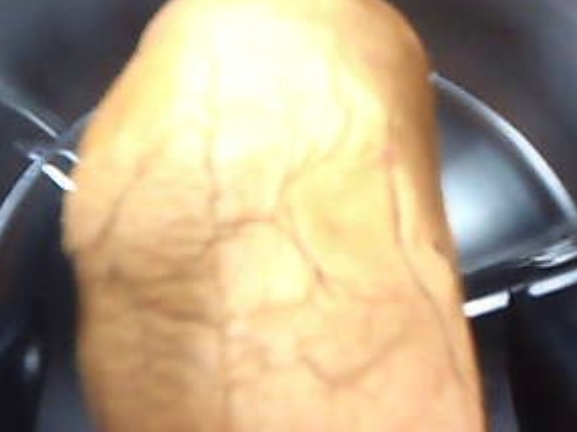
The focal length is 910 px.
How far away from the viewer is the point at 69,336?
15.8cm

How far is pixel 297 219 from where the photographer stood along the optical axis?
10.1 cm

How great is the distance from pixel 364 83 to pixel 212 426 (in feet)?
0.135

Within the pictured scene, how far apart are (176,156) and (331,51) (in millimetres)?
22

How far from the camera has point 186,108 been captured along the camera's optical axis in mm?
103

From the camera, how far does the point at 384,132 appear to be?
10.3 centimetres

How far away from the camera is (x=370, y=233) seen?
0.102 metres

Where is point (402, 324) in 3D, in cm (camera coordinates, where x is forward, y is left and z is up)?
(10.1, -1.2, -1.2)

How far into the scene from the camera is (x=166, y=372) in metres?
0.102

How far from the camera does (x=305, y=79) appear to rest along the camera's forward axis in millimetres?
103

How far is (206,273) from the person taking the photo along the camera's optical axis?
10.2 cm

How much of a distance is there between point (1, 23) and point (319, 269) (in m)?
0.061

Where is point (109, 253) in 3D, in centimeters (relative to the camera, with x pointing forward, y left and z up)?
(10.4, 2.0, -0.4)

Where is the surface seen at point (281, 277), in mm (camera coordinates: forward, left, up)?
(101, 1, -7)

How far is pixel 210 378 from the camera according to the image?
0.101 m
